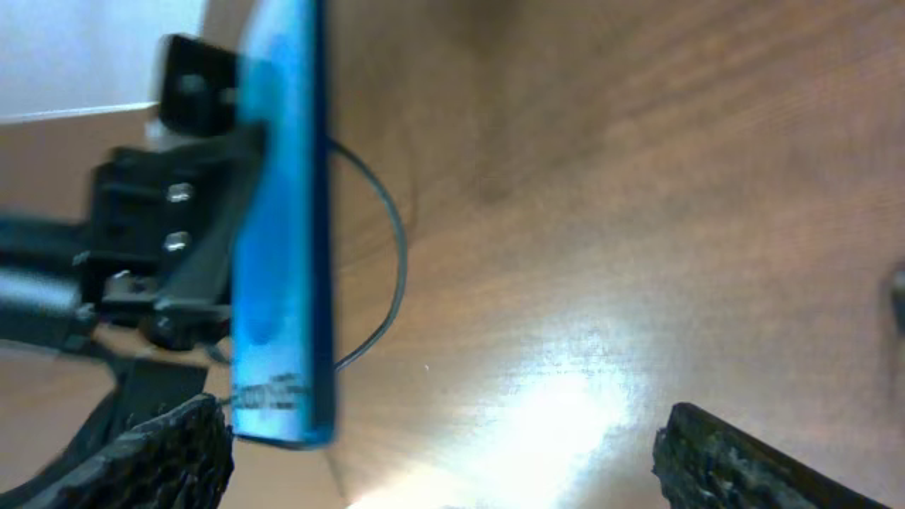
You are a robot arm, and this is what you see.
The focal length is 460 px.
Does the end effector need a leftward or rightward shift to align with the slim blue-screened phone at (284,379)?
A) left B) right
A) left
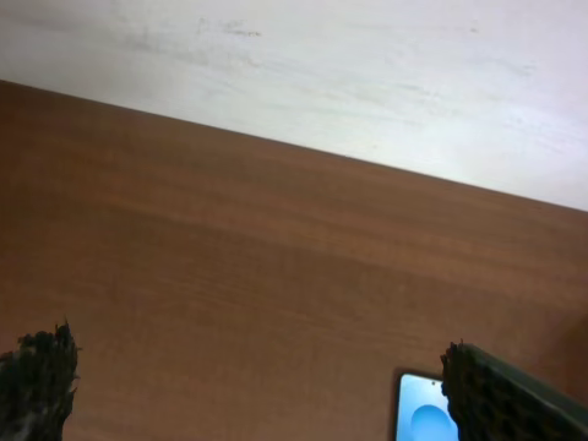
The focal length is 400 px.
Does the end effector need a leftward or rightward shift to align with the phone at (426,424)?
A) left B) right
B) right
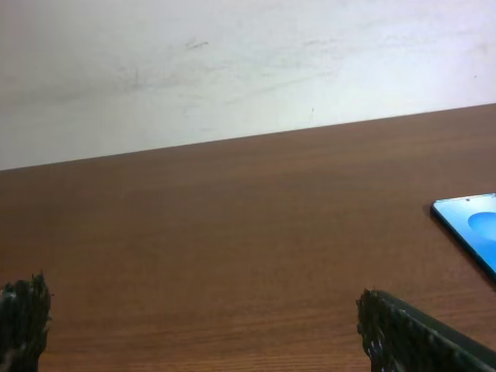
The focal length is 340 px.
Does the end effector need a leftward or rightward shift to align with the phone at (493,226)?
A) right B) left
A) right
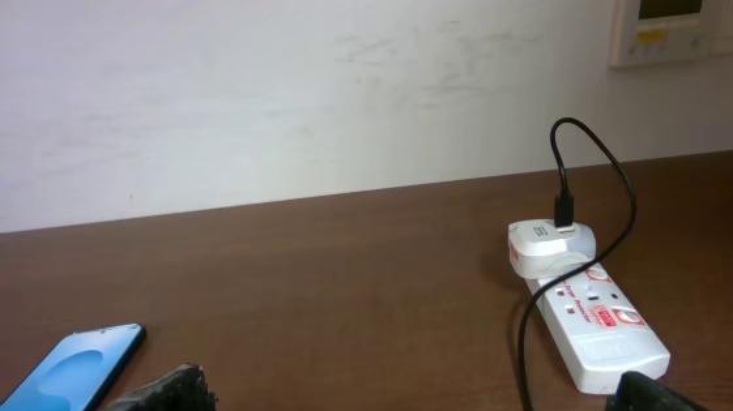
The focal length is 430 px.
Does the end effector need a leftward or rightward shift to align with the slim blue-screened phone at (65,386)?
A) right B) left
B) left
